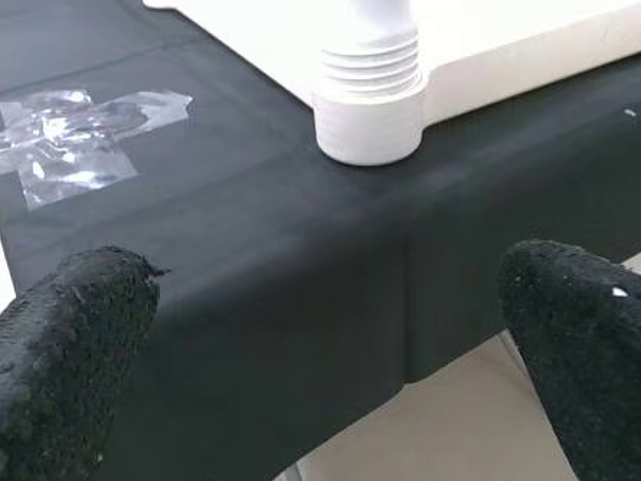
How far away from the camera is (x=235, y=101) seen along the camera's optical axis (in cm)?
35.4

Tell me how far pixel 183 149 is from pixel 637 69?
268mm

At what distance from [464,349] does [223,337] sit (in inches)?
5.74

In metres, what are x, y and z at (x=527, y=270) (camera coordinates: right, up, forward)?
(0.032, -0.005, 0.095)

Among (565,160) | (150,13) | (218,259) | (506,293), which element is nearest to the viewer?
(506,293)

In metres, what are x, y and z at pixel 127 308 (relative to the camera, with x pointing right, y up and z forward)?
(-0.030, -0.011, 0.089)

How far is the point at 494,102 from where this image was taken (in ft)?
1.091

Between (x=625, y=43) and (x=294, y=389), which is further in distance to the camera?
(x=625, y=43)

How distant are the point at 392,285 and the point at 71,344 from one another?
21.3 cm

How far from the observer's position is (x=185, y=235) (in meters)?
0.251

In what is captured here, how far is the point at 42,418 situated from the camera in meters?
0.062

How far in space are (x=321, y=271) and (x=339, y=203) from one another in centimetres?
3.4

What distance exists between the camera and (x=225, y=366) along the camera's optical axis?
0.237 meters

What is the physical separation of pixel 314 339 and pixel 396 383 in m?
0.065

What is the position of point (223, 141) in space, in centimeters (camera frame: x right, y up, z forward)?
(-5.2, 5.3, 31.5)

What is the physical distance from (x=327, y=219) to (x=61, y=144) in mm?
167

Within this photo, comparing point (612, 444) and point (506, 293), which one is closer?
point (612, 444)

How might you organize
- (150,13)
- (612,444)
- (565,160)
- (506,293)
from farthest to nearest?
(150,13) → (565,160) → (506,293) → (612,444)

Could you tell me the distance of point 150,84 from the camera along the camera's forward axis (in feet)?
1.255

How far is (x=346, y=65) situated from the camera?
266 millimetres

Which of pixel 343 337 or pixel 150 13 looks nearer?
pixel 343 337

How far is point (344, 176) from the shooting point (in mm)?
282

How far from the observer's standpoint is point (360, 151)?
28.3cm
